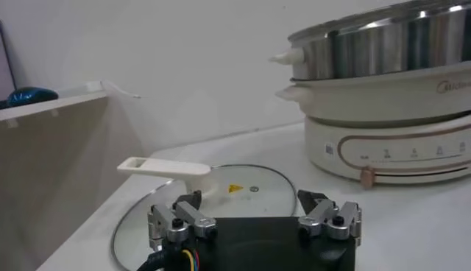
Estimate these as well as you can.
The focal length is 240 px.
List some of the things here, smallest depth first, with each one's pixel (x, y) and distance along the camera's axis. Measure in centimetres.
- stainless steel steamer pot: [416, 34]; 25.8 cm
- white electric cooker: [384, 96]; 28.6 cm
- glass pot lid: [241, 191]; 37.4 cm
- blue computer mouse: [26, 96]; 51.9 cm
- white wall shelf: [89, 91]; 68.2 cm

